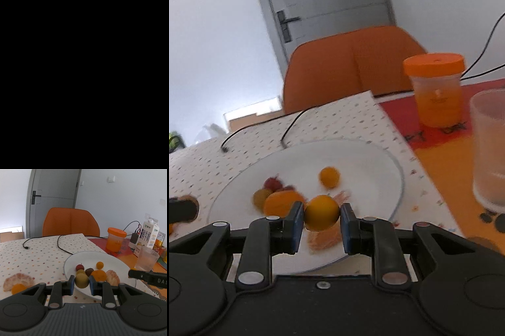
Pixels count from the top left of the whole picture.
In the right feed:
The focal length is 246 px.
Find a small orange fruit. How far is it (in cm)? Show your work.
Position in the image: (322, 213)
Endpoints: (322, 194), (322, 230)
Span in pixels = 230 − 194 = 36 px
Actual span ≈ 2.0 cm
Depth = focal length × actual span / span in pixels = 246 × 2.0 / 36 = 13.7 cm
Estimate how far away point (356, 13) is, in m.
1.49
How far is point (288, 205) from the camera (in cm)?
22.7
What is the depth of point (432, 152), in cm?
30.8
